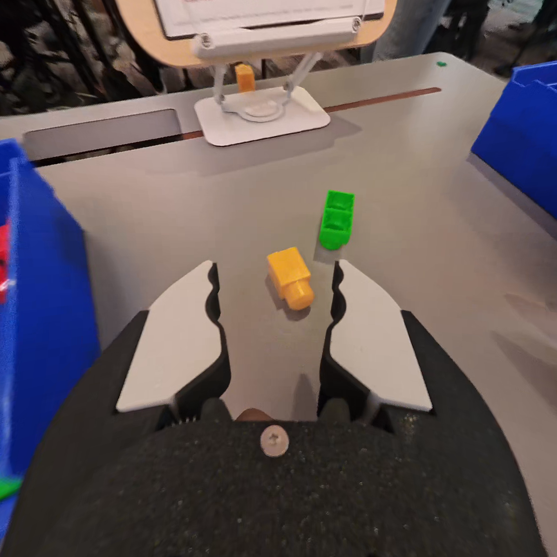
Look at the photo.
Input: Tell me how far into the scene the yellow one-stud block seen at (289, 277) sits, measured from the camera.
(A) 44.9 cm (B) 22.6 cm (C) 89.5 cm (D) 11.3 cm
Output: (B)
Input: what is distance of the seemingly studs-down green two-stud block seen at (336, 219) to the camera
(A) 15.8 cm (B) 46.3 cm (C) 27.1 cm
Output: (C)
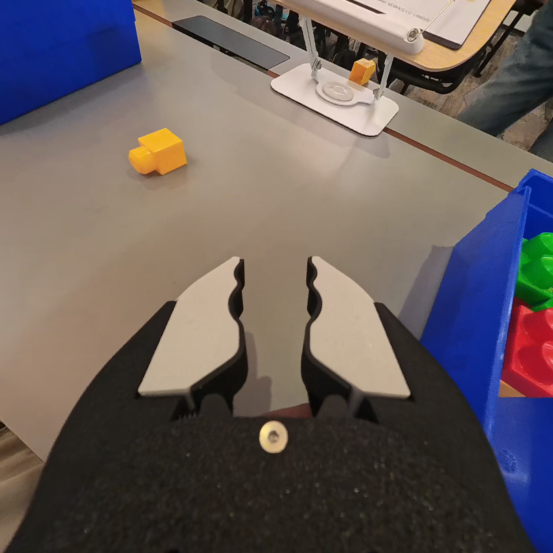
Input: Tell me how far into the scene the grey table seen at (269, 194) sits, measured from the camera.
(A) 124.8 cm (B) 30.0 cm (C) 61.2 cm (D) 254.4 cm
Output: (B)
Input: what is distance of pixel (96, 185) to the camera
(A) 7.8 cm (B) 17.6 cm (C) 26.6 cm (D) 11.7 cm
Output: (C)
